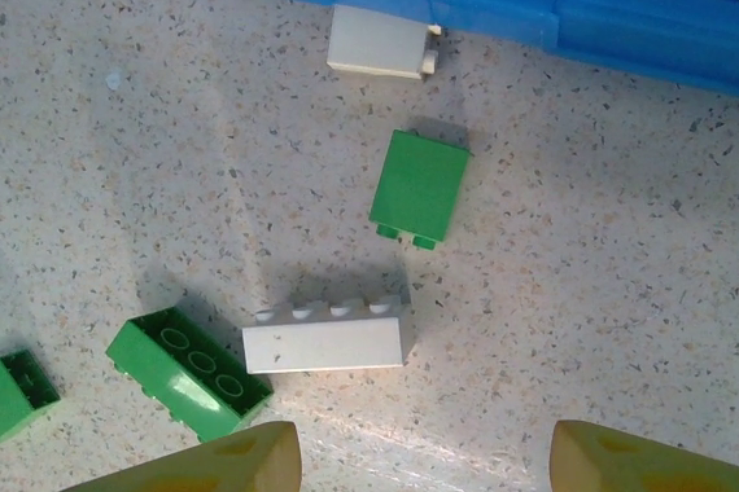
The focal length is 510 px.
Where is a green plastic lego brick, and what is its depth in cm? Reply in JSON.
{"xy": [179, 367], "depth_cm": 20.6}
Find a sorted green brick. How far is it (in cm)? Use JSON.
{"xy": [27, 392], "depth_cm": 24.2}
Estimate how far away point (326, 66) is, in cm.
21.8
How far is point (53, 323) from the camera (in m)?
0.248
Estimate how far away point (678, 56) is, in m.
0.163
